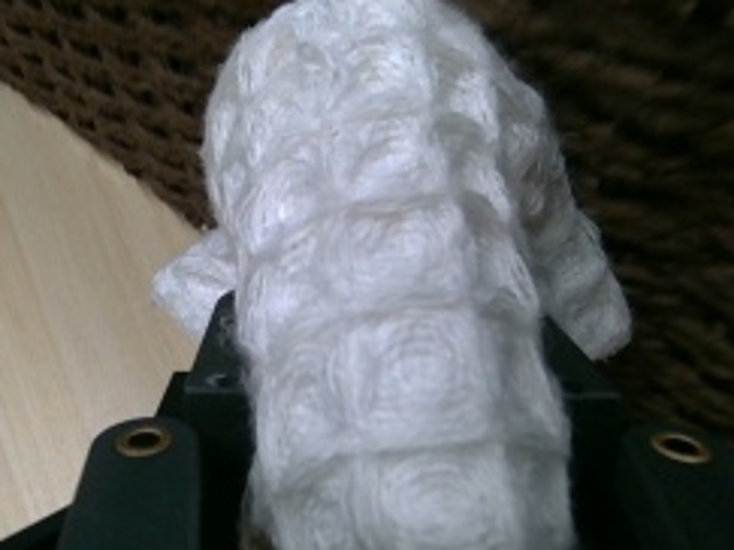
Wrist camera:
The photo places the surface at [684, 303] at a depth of 10.2 cm.
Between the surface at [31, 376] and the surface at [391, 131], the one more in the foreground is the surface at [391, 131].
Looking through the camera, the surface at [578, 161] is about 8.0 cm away.
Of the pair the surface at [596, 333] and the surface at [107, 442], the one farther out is the surface at [596, 333].
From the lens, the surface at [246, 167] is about 7.7 cm away.
